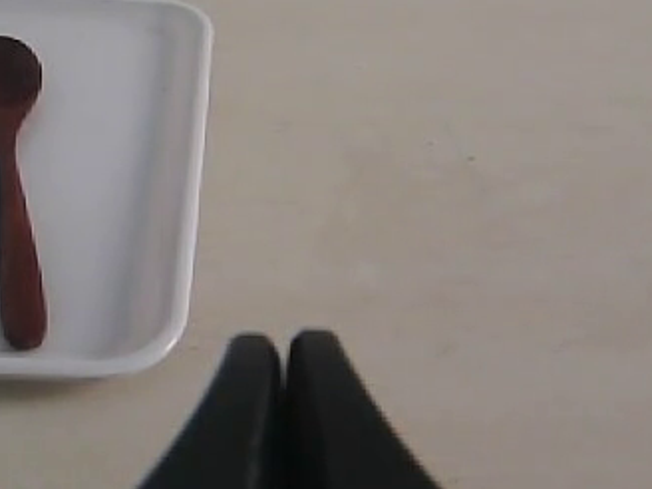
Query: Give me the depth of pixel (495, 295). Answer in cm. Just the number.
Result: 39.0
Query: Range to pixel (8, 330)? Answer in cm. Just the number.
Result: 34.2
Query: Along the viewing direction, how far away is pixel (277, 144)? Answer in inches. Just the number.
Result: 17.7
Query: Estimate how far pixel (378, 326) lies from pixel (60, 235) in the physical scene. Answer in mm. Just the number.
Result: 130
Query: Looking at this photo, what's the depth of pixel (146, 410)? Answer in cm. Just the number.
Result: 32.9
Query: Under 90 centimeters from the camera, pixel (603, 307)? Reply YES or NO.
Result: YES
